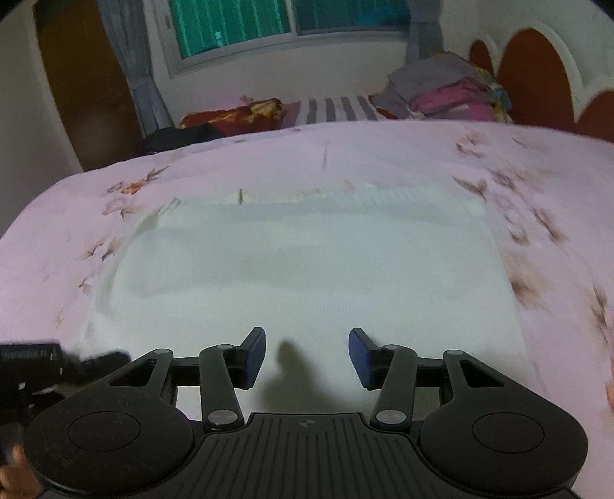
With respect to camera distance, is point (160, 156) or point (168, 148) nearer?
point (160, 156)

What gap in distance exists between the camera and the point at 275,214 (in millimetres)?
303

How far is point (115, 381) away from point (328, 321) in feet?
0.51

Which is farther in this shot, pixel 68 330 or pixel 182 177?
pixel 182 177

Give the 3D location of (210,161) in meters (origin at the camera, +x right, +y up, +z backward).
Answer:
(-0.158, 0.174, -0.438)

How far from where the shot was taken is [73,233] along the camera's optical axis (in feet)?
1.21

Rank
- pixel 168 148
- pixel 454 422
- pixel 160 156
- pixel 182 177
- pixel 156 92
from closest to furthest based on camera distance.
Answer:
pixel 454 422
pixel 182 177
pixel 160 156
pixel 168 148
pixel 156 92

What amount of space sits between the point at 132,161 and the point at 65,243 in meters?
0.27

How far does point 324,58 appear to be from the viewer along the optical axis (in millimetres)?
1483

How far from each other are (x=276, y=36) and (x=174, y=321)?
1928mm

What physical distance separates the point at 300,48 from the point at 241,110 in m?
0.67

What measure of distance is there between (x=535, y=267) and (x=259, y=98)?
1919 millimetres

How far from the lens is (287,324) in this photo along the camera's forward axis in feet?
0.68

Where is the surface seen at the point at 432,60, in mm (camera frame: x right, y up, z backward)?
(716, 1149, -1182)

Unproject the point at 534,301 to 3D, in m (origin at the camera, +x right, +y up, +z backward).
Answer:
(0.196, -0.031, -0.185)

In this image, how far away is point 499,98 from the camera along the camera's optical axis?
3.120ft

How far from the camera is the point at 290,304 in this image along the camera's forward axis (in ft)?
0.72

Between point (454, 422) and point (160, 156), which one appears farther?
point (160, 156)

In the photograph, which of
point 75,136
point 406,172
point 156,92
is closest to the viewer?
point 406,172

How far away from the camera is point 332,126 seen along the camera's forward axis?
1.555ft

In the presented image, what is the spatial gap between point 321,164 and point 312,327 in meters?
0.25

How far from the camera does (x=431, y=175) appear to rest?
331 millimetres

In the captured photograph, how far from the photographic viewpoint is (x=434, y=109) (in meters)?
1.04
